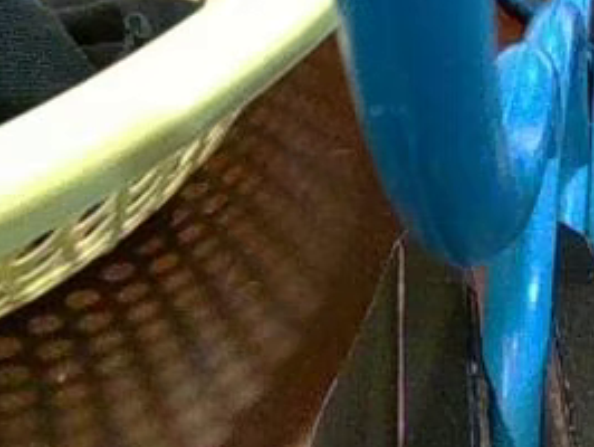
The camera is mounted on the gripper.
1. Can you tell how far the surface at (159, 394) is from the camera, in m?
0.202 m
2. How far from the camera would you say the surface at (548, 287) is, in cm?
7.7 cm
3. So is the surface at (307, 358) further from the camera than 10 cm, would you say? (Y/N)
Y
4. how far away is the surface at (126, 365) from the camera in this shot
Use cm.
20.6 cm
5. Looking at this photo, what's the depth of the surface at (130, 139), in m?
0.106 m
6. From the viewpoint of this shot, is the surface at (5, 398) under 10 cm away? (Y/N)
N
